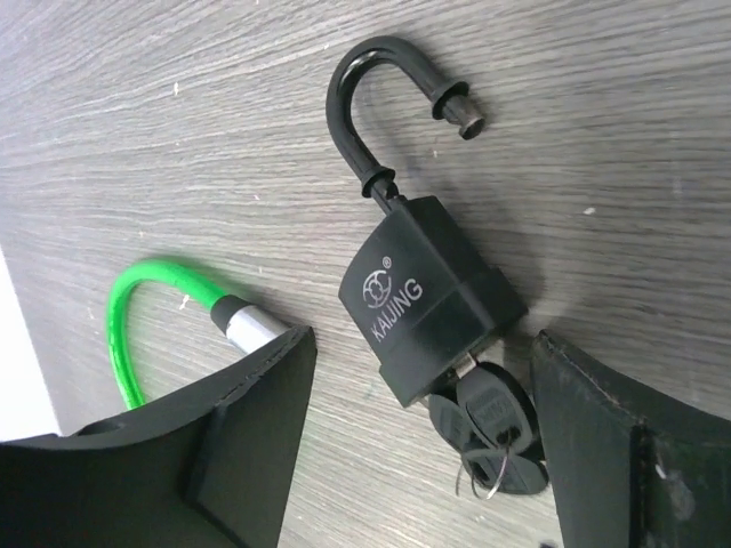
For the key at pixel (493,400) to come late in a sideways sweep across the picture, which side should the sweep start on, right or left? left
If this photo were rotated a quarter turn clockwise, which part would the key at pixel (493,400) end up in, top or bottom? bottom
